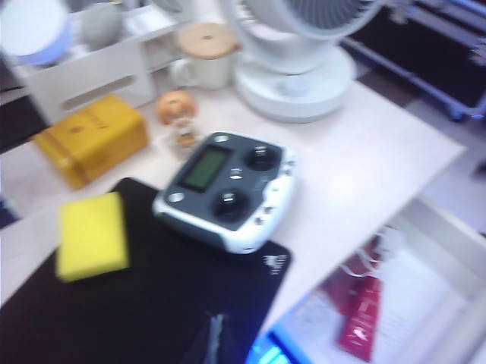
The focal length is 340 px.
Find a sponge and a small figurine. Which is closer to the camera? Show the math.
Sponge: pixel (92, 249), depth: about 40.2 cm
Small figurine: pixel (176, 106), depth: about 47.1 cm
Compare the depths: 40.2 < 47.1
Closer: sponge
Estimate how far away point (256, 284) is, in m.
0.41
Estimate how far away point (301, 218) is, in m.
0.47
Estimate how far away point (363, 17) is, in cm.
47.4
